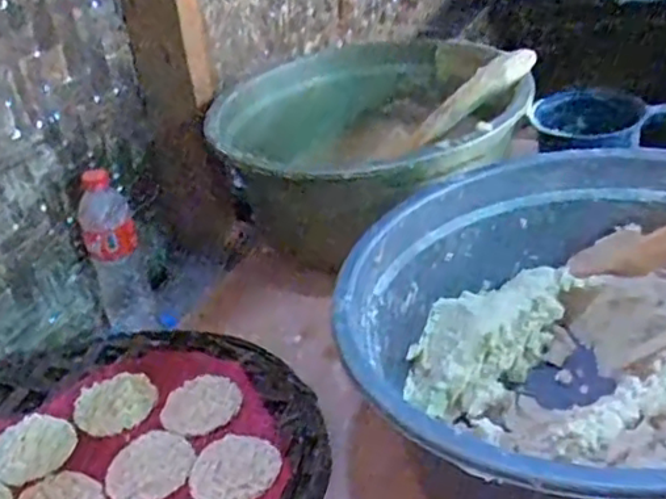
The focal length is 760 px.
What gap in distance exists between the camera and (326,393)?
767 millimetres

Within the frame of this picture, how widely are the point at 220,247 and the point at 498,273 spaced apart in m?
0.571

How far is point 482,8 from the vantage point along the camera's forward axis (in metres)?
2.174

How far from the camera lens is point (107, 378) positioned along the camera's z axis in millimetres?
826

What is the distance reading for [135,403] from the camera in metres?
0.788

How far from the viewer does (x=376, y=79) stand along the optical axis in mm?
1187

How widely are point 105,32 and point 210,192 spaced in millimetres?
303

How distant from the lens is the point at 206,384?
0.795 meters

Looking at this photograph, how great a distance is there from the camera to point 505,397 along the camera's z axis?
71.3 centimetres

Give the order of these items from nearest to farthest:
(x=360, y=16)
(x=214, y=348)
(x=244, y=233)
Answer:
(x=214, y=348) < (x=244, y=233) < (x=360, y=16)

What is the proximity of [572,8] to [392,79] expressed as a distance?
117.0 centimetres

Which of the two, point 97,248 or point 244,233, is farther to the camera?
point 244,233

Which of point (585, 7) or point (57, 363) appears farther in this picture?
point (585, 7)

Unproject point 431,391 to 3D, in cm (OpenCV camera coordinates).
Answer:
(9.3, 13.4, 72.4)

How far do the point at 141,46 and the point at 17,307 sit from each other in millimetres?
401

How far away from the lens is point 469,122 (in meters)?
1.020

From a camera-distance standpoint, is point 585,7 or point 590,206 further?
point 585,7

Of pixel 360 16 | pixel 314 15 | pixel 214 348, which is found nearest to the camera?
pixel 214 348

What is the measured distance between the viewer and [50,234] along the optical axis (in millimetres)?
1015

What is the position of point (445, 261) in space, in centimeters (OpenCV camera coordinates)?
(11.4, 1.3, 77.3)

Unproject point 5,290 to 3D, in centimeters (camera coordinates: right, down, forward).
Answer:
(-40.7, 5.1, 96.0)

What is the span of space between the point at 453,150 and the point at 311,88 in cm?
40.9

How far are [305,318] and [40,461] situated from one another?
323 mm
